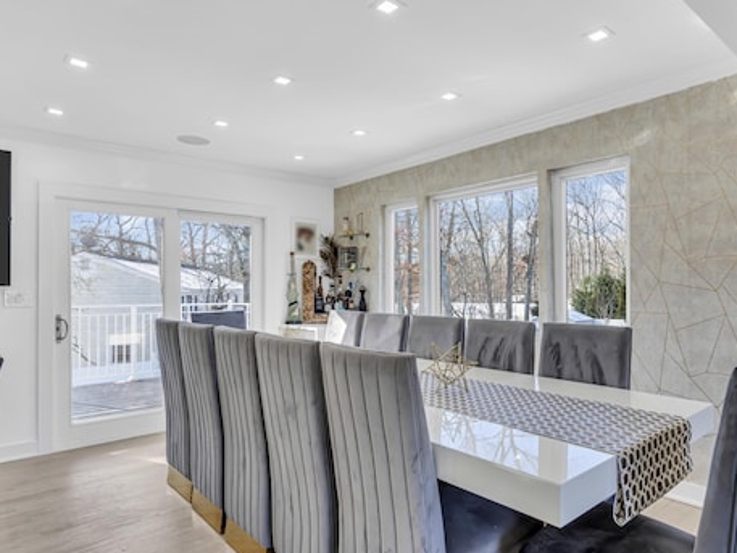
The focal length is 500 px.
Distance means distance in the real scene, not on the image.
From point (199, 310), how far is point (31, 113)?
1.97 metres

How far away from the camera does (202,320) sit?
4.81 metres

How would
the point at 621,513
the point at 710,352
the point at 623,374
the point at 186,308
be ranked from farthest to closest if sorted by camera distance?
the point at 186,308, the point at 710,352, the point at 623,374, the point at 621,513

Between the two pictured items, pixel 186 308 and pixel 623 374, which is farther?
pixel 186 308

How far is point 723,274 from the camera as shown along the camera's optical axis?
258 centimetres

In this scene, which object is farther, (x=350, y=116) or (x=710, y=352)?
(x=350, y=116)

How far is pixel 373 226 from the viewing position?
16.9ft

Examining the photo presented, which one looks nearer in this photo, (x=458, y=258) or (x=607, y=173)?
(x=607, y=173)

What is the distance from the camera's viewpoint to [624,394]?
1.99 meters

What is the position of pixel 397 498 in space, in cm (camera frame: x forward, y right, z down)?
(140, 9, 63)

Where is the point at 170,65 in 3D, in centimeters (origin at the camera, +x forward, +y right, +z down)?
(280, -104, -112)

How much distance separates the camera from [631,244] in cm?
301

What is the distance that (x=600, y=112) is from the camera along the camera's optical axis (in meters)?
3.15

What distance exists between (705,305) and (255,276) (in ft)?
12.8

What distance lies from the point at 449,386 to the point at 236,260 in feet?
10.9

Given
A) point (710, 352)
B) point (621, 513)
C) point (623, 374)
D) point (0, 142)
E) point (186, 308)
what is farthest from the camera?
point (186, 308)

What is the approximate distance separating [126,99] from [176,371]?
5.76 ft

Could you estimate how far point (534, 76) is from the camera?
283 cm

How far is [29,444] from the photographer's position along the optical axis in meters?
3.91

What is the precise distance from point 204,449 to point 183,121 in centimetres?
231

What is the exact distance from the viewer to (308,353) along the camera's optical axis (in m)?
1.65

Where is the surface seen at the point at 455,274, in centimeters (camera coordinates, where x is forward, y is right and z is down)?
(438, 78, -1)

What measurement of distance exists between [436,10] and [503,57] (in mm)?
592
